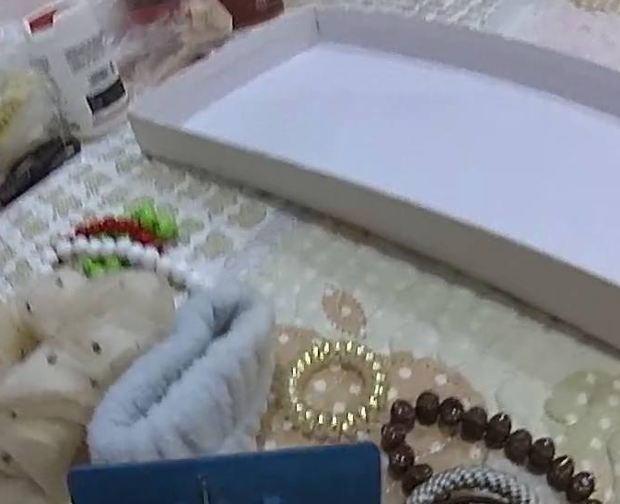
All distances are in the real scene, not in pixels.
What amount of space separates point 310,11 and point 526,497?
40.6cm

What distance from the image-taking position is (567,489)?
6.45 inches

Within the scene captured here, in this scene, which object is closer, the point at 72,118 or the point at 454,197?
the point at 454,197

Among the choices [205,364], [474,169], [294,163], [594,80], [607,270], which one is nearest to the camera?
[205,364]

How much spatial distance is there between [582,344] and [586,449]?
48mm

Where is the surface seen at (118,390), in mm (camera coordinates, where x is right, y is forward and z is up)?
(-61, 169, -43)

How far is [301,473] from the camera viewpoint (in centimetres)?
9.9

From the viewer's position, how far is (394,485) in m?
0.177

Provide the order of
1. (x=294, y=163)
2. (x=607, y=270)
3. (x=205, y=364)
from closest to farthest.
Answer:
(x=205, y=364) < (x=607, y=270) < (x=294, y=163)

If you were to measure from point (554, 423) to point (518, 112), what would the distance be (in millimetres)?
227

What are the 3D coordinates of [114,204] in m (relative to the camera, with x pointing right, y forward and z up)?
(-0.116, 0.328, 0.032)

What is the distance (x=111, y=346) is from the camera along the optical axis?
0.185 meters

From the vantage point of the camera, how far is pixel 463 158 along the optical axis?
31.1 cm

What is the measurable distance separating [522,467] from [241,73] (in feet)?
1.142

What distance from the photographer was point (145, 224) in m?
0.286

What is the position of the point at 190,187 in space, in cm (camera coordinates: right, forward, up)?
(-6.9, 32.8, 3.9)

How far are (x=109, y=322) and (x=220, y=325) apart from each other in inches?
1.69

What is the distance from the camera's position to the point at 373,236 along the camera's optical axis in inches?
10.73

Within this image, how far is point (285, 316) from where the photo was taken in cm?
24.1

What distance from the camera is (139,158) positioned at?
364mm

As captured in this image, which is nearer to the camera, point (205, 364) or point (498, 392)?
point (205, 364)

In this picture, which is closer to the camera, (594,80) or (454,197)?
(454,197)

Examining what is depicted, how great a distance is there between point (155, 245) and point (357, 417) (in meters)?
0.142
